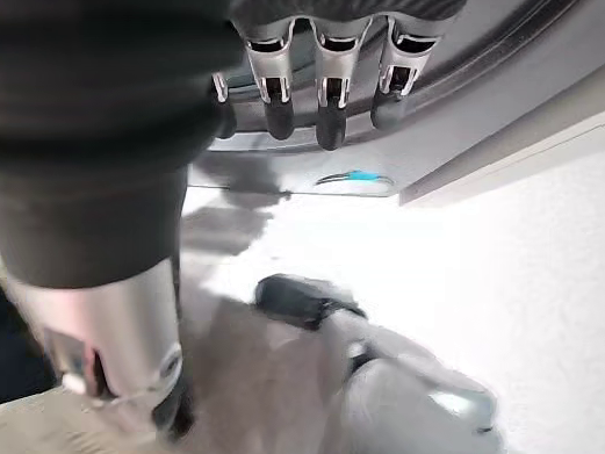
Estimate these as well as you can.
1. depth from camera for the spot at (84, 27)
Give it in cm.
Roughly 4.3 centimeters.
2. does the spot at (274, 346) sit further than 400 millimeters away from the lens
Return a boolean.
true
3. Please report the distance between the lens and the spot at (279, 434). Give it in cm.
55.4 centimeters from the camera.
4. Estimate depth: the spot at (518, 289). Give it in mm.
About 619 millimeters.
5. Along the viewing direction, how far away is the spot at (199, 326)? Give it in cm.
Its depth is about 57.7 centimeters.
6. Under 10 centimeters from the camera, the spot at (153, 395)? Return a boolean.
true
